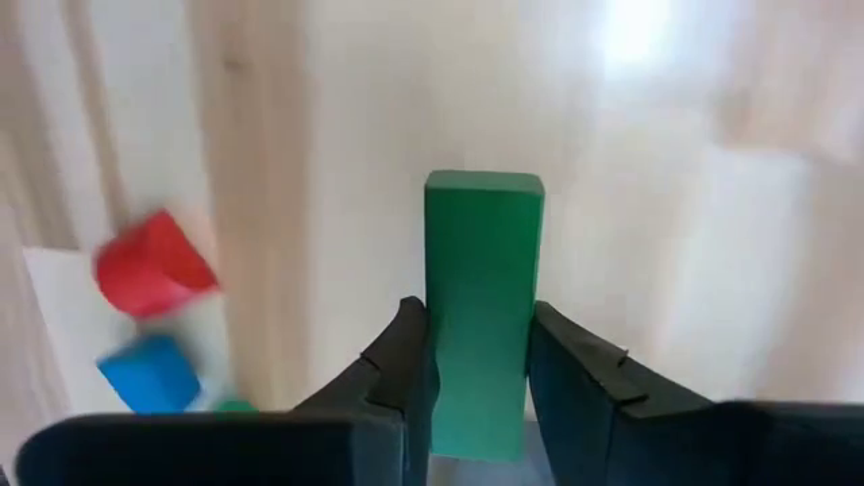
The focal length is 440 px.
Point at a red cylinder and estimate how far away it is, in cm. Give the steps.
Position in the image: (154, 272)
Opposite edges: (126, 233), (173, 308)
Span in pixels = √((173 - 126)² + (308 - 233)²) = 89 px
Actual span ≈ 3.3 cm
Depth = focal length · actual span / span in pixels = 440 · 3.3 / 89 = 16.3 cm
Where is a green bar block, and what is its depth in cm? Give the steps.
Position in the image: (483, 204)
Opposite edges: (430, 314), (531, 318)
Span in pixels = √((531 - 430)² + (318 - 314)²) = 101 px
Actual span ≈ 2.2 cm
Depth = focal length · actual span / span in pixels = 440 · 2.2 / 101 = 9.6 cm
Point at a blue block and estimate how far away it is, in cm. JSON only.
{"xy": [149, 371], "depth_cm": 17.7}
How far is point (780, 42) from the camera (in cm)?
13.6
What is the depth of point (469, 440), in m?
0.11
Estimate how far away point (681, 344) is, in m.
0.18
